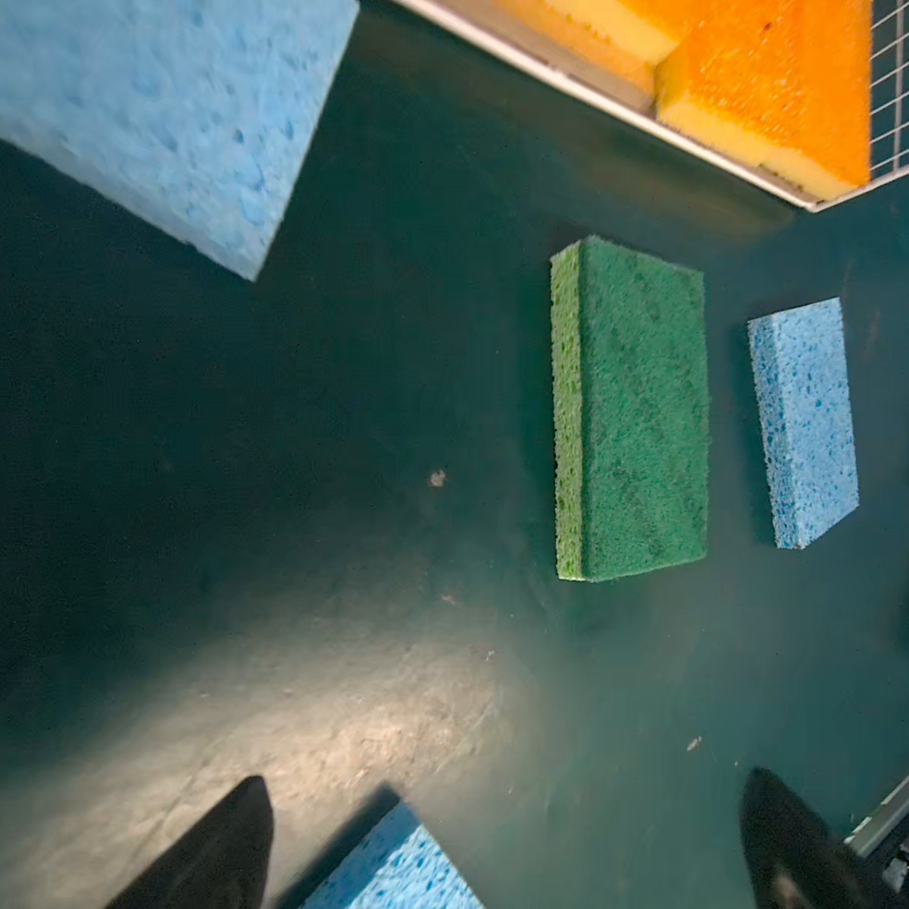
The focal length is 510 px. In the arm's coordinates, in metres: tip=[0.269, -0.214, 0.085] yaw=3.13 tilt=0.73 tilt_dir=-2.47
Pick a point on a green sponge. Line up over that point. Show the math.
Green sponge: pixel (644, 410)
Spot straight below the gripper: (368, 654)
Error right in the picture ≈ 0.099 m
Error up in the picture ≈ 0.073 m
Picture right, in the arm's axes = (cos(yaw), sin(yaw)) = (cos(3.13), sin(3.13)) = (-1.000, 0.012)
Picture up, in the arm's axes = (-sin(yaw), cos(yaw)) = (-0.012, -1.000)
Move = error right * picture right + error up * picture up = 0.099 * (-1.000, 0.012) + 0.073 * (-0.012, -1.000) = (-0.100, -0.072) m
New position = tip + move = (0.269, -0.214) + (-0.100, -0.072) = (0.169, -0.286) m
Distance to move = sqrt((-0.100)^2 + (-0.072)^2) = 0.123 m
Lined up before the move (within 0.02 m)? 0.123 >= 0.02, so no
